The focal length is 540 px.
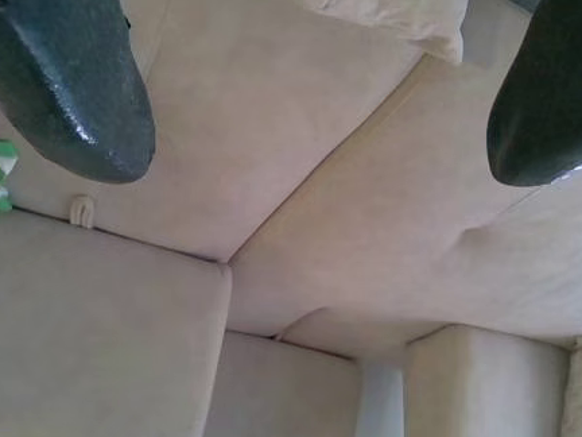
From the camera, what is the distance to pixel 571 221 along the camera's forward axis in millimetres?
889

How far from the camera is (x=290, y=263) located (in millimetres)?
1019

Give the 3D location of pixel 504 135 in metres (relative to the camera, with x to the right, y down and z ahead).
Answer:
(0.039, -0.015, 0.101)

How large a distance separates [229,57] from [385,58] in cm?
18.0

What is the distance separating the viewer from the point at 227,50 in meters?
0.60

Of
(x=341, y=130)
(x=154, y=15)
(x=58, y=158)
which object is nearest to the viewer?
(x=58, y=158)

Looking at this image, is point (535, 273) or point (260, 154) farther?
point (535, 273)

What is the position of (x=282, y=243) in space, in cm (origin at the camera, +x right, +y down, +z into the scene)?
(-1.6, 4.3, 96.7)

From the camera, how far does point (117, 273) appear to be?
36.14 inches

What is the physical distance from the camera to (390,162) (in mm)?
783

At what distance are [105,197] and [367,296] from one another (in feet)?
1.82

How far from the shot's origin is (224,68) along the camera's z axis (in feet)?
2.05

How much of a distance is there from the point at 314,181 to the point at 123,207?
1.018 feet

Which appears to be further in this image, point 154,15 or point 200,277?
point 200,277

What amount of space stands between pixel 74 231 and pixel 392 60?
0.59 metres

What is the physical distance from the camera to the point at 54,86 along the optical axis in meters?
0.06

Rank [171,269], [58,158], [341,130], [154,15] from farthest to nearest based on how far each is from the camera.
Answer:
[171,269], [341,130], [154,15], [58,158]

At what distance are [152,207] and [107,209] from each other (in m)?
0.08

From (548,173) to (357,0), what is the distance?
0.37 meters

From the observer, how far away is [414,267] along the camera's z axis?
99.4 centimetres

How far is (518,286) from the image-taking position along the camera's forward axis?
1041 mm

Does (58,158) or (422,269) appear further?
(422,269)

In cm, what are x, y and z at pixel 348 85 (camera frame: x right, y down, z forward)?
(6.9, -16.3, 66.1)
